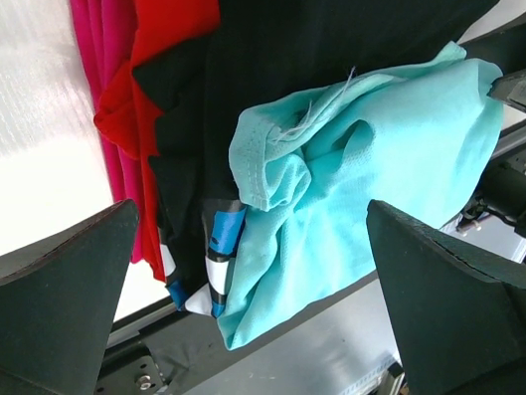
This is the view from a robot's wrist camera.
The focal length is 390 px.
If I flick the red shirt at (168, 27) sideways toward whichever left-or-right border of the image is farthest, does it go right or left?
right
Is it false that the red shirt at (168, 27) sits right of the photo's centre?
yes
